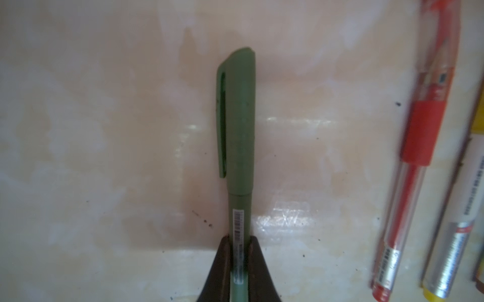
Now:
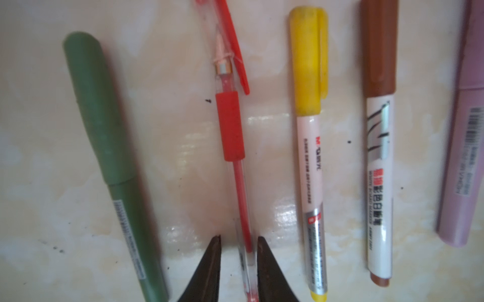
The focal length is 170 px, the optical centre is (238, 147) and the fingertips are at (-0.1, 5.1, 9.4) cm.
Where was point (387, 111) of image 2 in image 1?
out of view
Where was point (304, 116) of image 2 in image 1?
[482, 134]
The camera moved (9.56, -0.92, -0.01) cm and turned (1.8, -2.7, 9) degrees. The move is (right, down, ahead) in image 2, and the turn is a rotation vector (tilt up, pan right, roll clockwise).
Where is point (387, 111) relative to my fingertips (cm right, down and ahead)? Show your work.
Same point in image 1: out of view, so can't triangulate
Estimated depth ~ 7.7 cm
Right of the camera = (x - centre x) * depth / focal length = (387 - 238) * 7.7 / 170 = 6.7 cm
Down from the camera = (y - centre y) * depth / focal length = (111 - 147) * 7.7 / 170 = -1.6 cm
Offset = (right, down, depth) - fingertips = (6.7, -1.6, 7.7) - (-0.1, 5.1, 9.4) = (6.8, -6.7, -1.7) cm
Between the fingers? no
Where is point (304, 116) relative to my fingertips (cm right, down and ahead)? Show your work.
Same point in image 1: (482, 134)
Lens distortion: small
Corrected for the turn = (482, 134) rotated by (-1.8, 2.7, -9) degrees = (502, 97)
Parallax in x = 502 - 304 = 198 px
Pixels from centre = 502 - 238 = 264 px
Depth = (focal length * move right - pixels from centre * move ahead) / parallax = (170 * 9.56 - 264 * (-0.01)) / 198 = (1625.2 - (-2.64)) / 198 = 1627.84 / 198 = 8.2 cm
Right of the camera = (x - centre x) * depth / focal length = (304 - 238) * 8.2 / 170 = 3.2 cm
Down from the camera = (y - centre y) * depth / focal length = (116 - 147) * 8.2 / 170 = -1.5 cm
Offset = (right, down, depth) - fingertips = (3.2, -1.5, 8.2) - (-0.1, 5.1, 9.4) = (3.3, -6.6, -1.2) cm
Between the fingers? no
